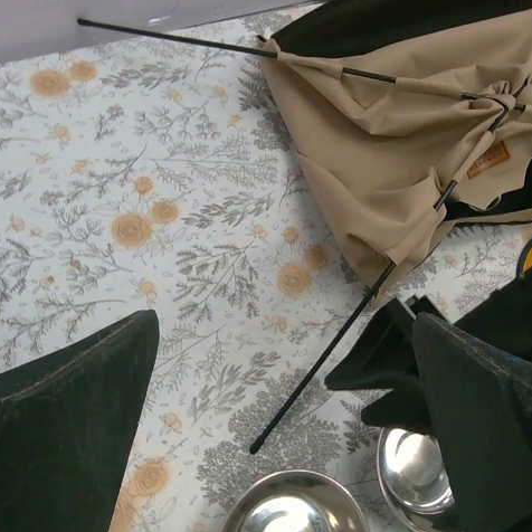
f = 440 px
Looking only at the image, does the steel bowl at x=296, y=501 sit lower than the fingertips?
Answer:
Yes.
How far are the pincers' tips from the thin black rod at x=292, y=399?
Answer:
Approx. 313 millimetres.
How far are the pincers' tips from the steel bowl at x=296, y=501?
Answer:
Approx. 330 millimetres.
